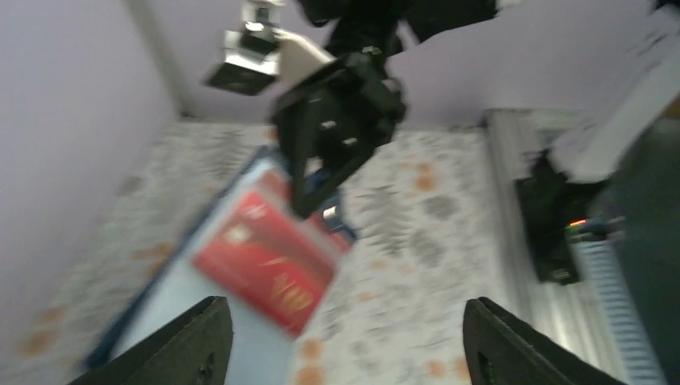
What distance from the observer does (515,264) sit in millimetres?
533

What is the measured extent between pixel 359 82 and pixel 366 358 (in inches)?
14.74

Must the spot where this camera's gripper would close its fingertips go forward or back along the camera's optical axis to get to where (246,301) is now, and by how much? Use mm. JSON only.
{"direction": "forward", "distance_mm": 108}

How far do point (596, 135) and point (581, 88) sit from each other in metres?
0.409

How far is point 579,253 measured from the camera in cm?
53.3

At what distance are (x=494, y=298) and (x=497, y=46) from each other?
475 mm

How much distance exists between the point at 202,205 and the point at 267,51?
0.488 m

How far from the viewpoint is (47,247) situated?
544 millimetres

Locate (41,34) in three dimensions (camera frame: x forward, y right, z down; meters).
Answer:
(0.513, -0.447, -0.233)

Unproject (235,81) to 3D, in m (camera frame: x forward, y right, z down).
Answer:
(0.245, -0.075, -0.078)

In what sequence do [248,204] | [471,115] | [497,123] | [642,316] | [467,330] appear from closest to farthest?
[467,330] → [248,204] → [642,316] → [497,123] → [471,115]

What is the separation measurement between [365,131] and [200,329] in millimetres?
195

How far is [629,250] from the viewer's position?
1.745 feet

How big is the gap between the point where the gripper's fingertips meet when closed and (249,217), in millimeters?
127

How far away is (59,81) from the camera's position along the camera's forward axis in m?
0.546

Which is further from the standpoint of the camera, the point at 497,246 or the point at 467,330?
the point at 497,246

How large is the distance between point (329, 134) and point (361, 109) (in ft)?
0.093

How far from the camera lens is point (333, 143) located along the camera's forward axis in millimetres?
250

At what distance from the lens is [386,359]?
1.501 ft

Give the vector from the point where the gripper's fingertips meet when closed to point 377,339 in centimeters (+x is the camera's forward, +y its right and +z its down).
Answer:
(38.0, 4.7, 16.9)

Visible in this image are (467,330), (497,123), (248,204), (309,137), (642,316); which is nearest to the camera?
(467,330)

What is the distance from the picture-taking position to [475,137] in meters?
0.722

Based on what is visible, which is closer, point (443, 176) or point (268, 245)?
point (268, 245)

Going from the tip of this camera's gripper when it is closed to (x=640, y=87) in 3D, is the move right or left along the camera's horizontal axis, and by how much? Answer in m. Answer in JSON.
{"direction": "right", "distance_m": 0.298}

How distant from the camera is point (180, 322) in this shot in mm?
77

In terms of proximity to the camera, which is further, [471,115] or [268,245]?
[471,115]

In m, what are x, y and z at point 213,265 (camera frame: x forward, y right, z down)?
(0.195, -0.072, 0.041)
